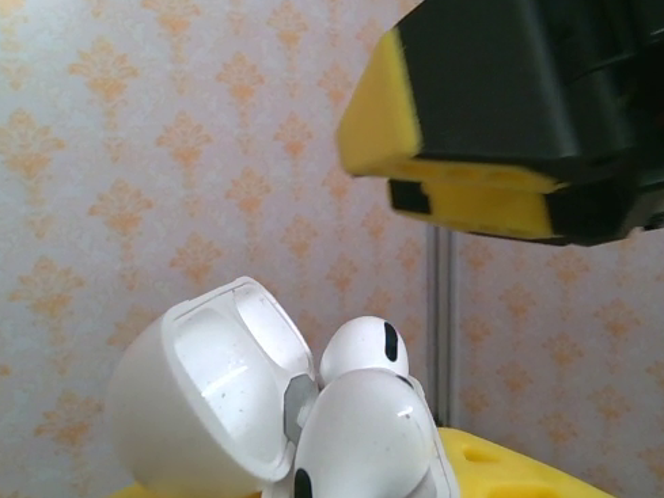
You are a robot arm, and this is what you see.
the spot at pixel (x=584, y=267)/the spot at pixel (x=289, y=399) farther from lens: The spot at pixel (x=584, y=267)
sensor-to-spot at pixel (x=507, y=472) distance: 2.7 in
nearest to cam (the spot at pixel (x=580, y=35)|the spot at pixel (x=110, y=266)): The spot at pixel (x=580, y=35)
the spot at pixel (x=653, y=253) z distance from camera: 25.1 in
